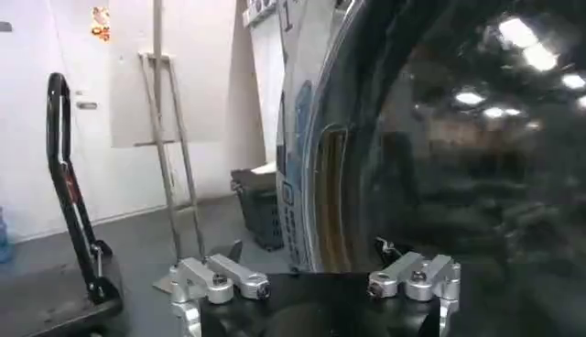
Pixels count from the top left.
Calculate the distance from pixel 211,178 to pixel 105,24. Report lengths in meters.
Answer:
About 1.735 m, straight-line.
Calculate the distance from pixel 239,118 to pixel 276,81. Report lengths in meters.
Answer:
About 1.407 m, straight-line.
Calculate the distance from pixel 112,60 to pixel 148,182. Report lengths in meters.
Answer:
About 2.148 m, straight-line.
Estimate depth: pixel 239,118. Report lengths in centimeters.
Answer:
Roughly 328.3 cm from the viewpoint.
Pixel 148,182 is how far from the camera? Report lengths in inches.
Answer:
Looks like 122.7 in.
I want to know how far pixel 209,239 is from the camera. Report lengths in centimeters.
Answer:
Its depth is about 207.9 cm.
